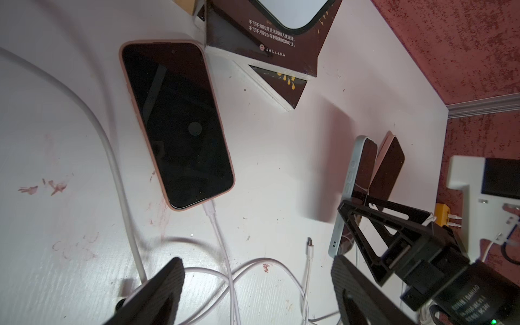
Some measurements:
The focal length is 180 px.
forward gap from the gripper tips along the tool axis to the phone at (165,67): 12.7 centimetres
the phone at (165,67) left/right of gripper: left
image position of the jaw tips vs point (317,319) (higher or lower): higher
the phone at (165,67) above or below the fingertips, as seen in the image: above
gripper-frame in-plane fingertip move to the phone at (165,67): left: 8.7 centimetres, up: 8.5 centimetres
